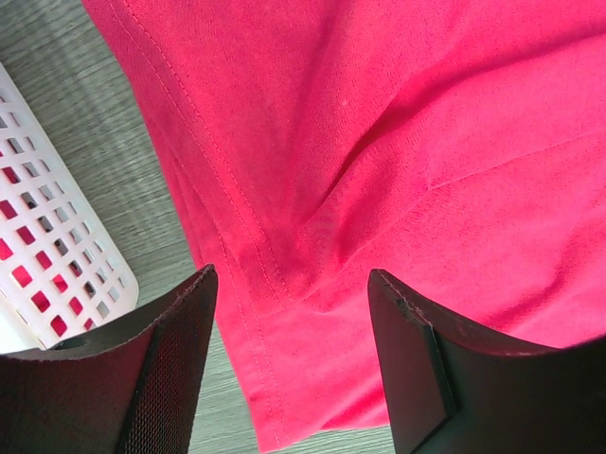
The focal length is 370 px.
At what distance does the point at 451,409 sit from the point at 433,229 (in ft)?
0.390

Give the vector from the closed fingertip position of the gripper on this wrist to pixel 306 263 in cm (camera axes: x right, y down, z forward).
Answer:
(0.5, -0.1, 3.8)

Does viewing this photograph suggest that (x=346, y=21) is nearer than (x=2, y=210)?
No

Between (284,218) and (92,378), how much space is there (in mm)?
131

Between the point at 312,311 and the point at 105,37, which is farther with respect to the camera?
the point at 312,311

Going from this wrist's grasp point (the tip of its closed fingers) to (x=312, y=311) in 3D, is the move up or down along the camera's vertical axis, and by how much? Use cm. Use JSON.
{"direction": "down", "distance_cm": 2.8}

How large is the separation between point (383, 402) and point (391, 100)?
0.571ft

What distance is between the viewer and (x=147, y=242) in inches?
7.84

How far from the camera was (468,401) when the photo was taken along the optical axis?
0.065 metres

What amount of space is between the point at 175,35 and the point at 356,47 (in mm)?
76

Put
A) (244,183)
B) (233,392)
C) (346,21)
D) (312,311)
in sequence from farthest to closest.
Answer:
(233,392), (312,311), (244,183), (346,21)

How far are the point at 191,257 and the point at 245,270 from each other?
0.106 ft

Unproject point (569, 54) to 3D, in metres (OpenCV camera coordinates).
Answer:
(0.107, -0.070, 0.148)

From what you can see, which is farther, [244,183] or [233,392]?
[233,392]

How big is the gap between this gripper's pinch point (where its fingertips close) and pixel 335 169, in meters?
0.050

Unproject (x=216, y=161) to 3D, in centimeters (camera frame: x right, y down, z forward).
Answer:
(-4.1, -3.2, 17.4)

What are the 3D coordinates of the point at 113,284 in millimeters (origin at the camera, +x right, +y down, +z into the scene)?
(-89, 26, 172)

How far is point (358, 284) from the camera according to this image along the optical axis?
0.644 ft

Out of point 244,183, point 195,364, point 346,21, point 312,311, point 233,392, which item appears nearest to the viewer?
point 195,364

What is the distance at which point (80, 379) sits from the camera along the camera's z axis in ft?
0.177

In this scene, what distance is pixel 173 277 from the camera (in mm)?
207

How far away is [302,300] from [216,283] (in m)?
0.062

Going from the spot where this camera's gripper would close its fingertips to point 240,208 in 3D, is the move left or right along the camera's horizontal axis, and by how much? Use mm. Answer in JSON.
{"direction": "left", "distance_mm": 27}

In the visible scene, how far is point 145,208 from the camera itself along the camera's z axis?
0.192 m

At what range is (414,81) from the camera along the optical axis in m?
0.156

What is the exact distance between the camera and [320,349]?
21.5 cm

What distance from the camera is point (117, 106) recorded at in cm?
17.2
